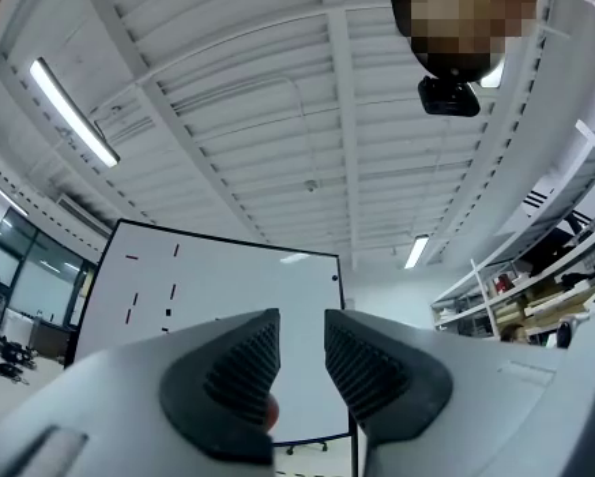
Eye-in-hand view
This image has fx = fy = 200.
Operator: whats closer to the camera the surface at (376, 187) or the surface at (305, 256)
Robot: surface at (305, 256)
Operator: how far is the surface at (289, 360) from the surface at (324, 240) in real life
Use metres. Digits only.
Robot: 2.87
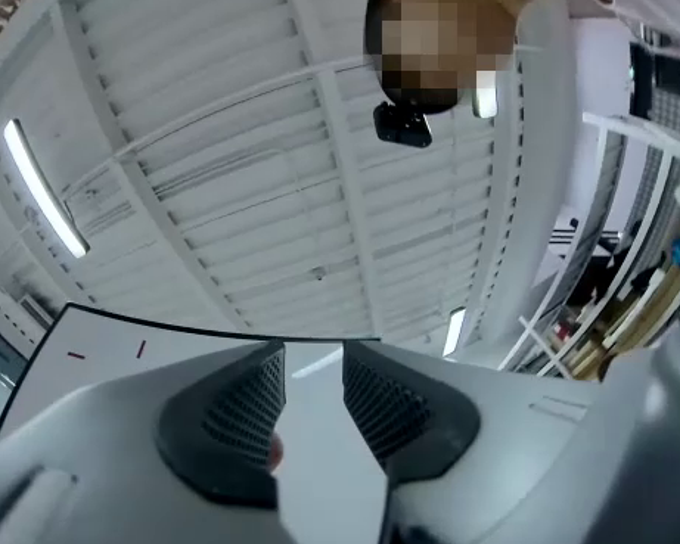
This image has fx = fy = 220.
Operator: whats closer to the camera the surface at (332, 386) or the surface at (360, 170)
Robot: surface at (332, 386)
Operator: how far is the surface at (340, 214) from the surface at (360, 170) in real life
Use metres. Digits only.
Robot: 0.42
